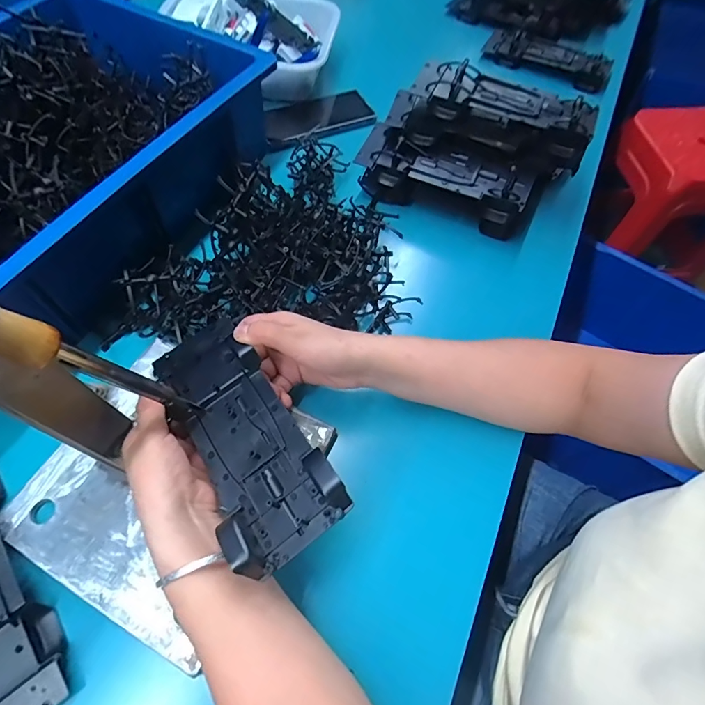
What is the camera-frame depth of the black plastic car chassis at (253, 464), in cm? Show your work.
Opposite edges: (169, 351), (303, 551)
Physical size across the line of sight ≈ 16.7 cm
Size in the image = √((303 - 169)² + (551 - 351)²) = 241 px
Focal length ≈ 420 px
Depth = focal length · physical size / size in the image = 420 · 16.7 / 241 = 29.1 cm
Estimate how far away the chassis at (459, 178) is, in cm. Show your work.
Opposite edges: (358, 152), (526, 214)
Physical size across the line of sight ≈ 20.7 cm
Size in the image = √((526 - 358)² + (214 - 152)²) = 179 px
Depth = focal length · physical size / size in the image = 420 · 20.7 / 179 = 48.6 cm
